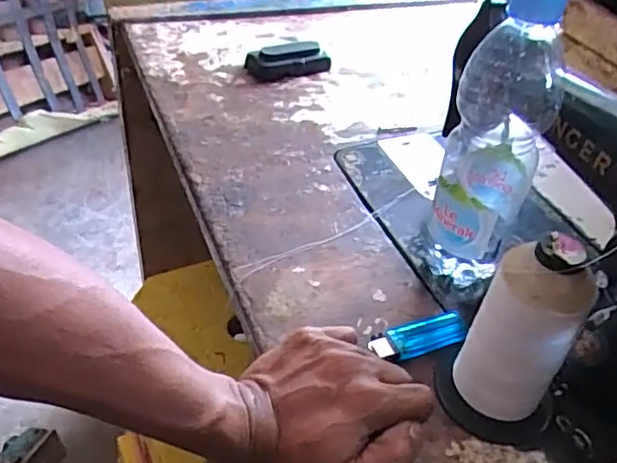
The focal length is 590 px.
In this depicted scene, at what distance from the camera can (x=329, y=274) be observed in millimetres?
481

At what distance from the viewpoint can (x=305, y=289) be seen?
0.466 meters

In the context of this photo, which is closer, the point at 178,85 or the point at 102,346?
the point at 102,346

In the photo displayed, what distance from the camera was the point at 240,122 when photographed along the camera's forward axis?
2.072ft

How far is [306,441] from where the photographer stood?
1.095ft

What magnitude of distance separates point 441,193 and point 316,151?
0.204 metres

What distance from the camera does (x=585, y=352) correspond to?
39.2 cm

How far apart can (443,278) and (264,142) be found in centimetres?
23.9

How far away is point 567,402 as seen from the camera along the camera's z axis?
40.9 cm

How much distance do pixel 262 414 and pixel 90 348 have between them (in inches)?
4.99

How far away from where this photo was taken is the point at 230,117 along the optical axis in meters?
0.636

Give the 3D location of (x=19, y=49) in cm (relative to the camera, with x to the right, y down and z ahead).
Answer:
(-77.5, -48.9, 157.6)

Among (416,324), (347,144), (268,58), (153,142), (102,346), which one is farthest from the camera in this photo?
(153,142)

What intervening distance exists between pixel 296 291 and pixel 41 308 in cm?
24.6

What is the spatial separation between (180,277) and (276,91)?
279 millimetres

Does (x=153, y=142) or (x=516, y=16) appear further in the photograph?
(x=153, y=142)

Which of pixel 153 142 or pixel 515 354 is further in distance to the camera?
pixel 153 142

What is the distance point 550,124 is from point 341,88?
1.207 feet

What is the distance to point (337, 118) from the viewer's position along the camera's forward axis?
2.173 feet

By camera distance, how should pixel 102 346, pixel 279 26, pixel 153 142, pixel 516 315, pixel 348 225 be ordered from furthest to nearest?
1. pixel 153 142
2. pixel 279 26
3. pixel 348 225
4. pixel 516 315
5. pixel 102 346

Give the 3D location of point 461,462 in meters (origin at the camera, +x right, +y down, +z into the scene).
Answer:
(0.096, 0.145, 0.371)

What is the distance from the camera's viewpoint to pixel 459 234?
1.436 ft

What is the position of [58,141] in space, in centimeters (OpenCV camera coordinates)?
(-71.5, -25.9, 168.3)
